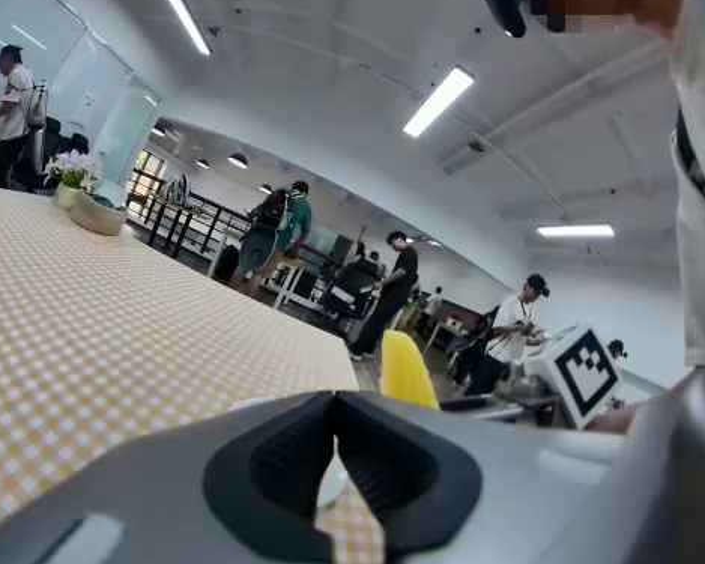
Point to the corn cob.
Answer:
(406, 372)

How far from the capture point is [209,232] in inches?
125.32

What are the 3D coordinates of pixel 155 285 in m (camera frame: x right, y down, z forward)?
(-0.436, 0.009, 0.398)

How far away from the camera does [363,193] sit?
3.66m

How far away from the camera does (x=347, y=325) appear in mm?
3479

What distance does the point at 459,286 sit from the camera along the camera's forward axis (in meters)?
6.11

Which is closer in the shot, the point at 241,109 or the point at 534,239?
the point at 241,109

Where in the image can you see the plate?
[331,491]

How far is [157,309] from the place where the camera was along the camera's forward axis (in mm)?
328

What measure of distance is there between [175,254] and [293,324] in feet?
9.82

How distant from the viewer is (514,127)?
2.25 metres

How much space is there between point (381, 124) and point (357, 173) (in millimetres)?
1042

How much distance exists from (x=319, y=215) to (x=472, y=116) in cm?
370.7

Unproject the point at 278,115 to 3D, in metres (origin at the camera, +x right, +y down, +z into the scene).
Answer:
(-1.179, -2.823, 3.154)

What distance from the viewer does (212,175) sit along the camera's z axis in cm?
493.3

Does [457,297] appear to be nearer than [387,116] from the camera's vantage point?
No

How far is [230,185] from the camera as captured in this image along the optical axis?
510.6cm

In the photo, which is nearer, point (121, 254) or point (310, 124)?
point (121, 254)

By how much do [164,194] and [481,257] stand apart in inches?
211.17
